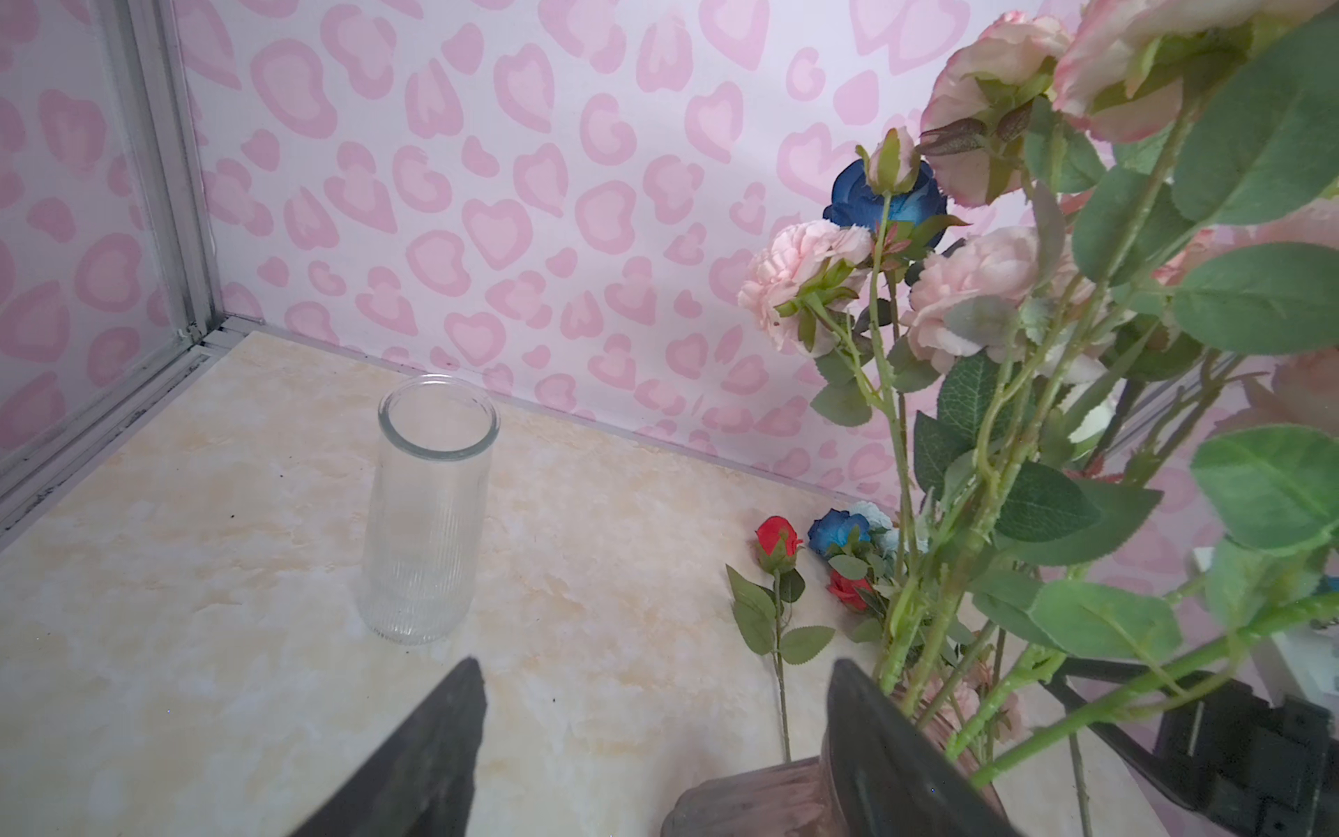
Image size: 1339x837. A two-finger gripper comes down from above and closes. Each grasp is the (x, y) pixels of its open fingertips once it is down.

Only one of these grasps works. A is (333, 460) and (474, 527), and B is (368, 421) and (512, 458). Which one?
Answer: B

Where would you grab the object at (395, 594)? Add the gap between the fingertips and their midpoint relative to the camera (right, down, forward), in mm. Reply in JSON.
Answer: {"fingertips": [[355, 450], [508, 467]], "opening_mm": 87, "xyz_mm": [-135, 24, 294]}

